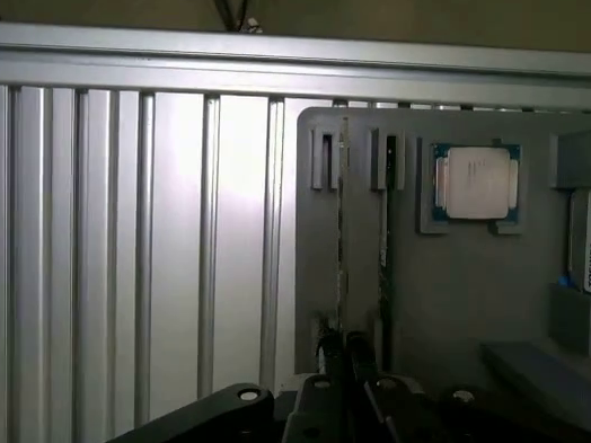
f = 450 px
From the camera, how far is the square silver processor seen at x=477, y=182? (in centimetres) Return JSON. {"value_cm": 25.3}
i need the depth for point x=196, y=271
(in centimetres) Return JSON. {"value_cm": 27.7}
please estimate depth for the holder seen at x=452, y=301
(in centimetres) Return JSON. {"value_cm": 27.0}
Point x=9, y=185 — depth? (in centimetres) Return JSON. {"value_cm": 27.0}
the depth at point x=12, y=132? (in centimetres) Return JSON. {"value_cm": 27.0}
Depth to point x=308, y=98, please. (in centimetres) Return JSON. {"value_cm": 27.2}
